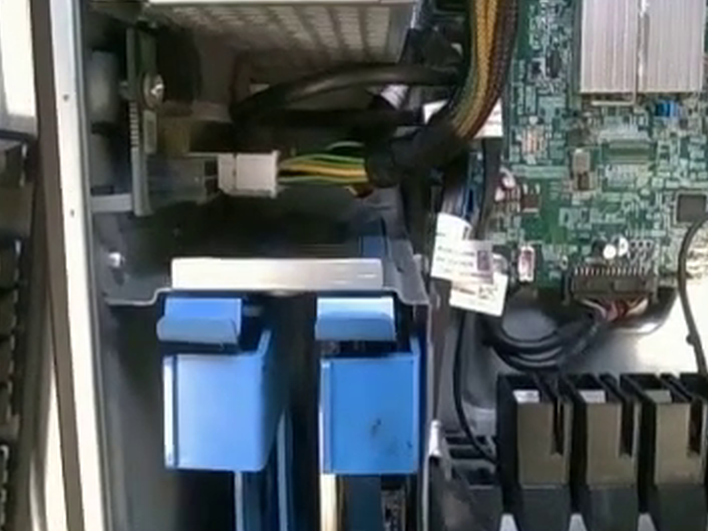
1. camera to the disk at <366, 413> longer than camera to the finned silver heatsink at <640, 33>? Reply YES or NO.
NO.
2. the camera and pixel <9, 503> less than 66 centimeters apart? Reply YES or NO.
YES.
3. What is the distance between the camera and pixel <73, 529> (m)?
That's 0.163 meters.
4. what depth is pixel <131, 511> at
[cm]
I'd say 18.6 centimeters.
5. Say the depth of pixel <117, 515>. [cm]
That's 17.1 centimeters.
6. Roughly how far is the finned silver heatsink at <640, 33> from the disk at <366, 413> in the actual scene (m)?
Around 0.188 meters, point to point.
